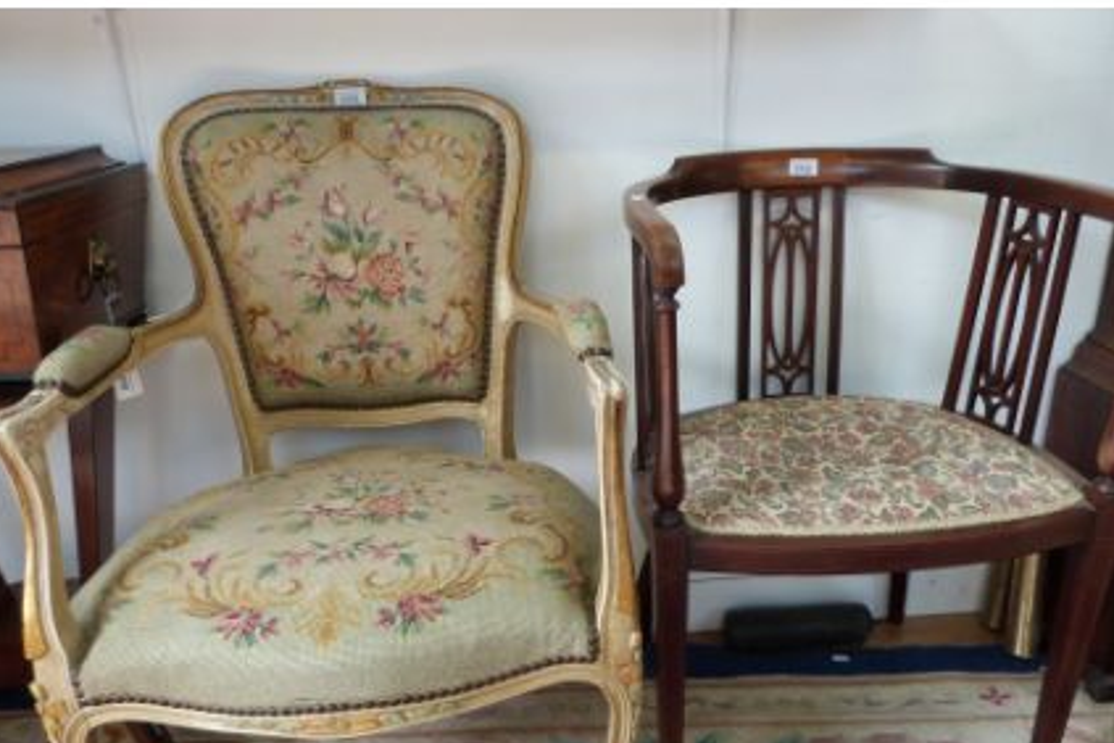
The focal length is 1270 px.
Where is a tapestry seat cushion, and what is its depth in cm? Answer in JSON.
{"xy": [348, 586], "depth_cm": 121.7}
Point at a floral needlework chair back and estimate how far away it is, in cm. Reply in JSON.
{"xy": [351, 243], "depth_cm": 150.1}
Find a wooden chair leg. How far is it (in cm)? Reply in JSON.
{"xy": [670, 665], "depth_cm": 138.8}
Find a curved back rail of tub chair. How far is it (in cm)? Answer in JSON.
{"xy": [820, 264], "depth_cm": 168.1}
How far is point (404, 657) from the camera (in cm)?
119.2
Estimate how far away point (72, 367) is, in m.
1.258
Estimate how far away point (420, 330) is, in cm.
153.5
